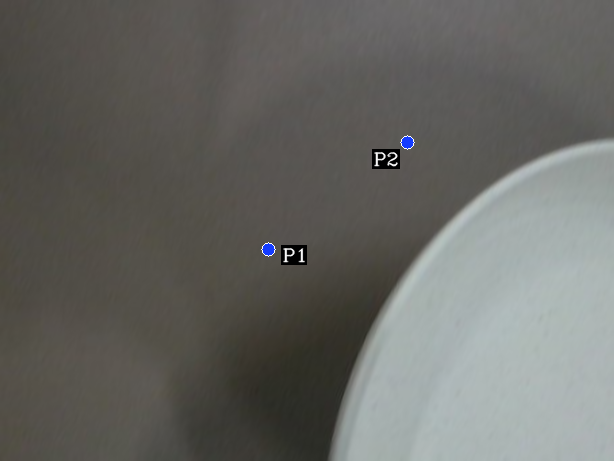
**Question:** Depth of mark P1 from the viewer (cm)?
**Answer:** 21.5 cm

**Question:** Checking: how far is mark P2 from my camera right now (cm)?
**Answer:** 22.8 cm

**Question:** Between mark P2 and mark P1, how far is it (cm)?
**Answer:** 6.4 cm

